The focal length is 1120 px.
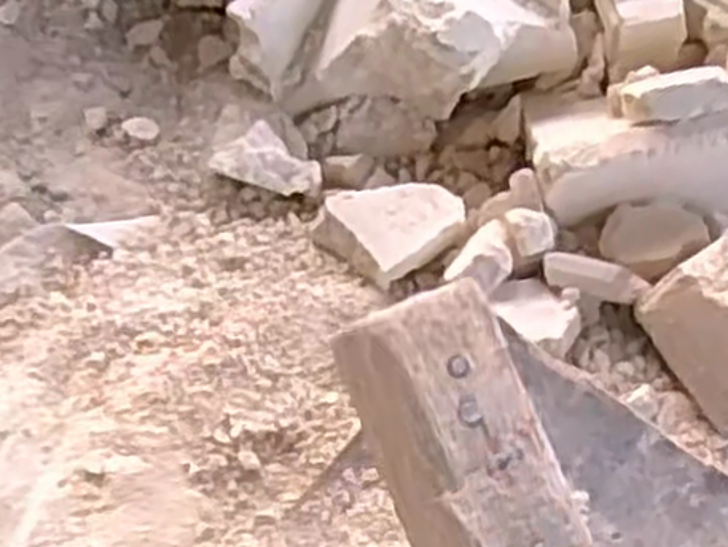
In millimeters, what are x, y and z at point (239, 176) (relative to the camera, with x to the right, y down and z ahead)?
(-80, -62, 750)

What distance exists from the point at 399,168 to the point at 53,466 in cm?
30.3

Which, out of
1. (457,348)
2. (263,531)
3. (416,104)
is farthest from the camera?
(416,104)

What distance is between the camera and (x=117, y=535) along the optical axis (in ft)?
1.991

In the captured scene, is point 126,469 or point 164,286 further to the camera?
point 164,286

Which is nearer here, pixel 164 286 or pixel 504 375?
pixel 504 375

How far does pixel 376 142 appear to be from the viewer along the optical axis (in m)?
0.782

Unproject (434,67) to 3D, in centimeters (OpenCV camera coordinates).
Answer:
(4.5, -12.9, 72.1)

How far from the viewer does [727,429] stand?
2.164 ft

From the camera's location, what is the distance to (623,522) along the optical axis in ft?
1.920

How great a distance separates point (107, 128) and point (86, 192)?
0.056 meters

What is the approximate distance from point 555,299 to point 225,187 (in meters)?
0.239

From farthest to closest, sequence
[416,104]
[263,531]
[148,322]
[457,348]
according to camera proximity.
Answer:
[416,104], [148,322], [263,531], [457,348]

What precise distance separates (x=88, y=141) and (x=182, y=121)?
6.5 cm

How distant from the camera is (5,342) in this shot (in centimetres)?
69.8

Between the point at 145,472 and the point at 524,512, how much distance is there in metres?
0.290

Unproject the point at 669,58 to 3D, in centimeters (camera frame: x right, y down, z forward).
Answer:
(20.7, -14.5, 75.9)

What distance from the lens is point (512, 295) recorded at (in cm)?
69.6

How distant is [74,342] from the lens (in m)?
0.683

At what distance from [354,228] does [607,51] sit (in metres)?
0.217

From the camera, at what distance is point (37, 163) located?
80.0cm

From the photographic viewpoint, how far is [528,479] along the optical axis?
40.1cm

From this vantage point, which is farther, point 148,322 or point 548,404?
point 148,322
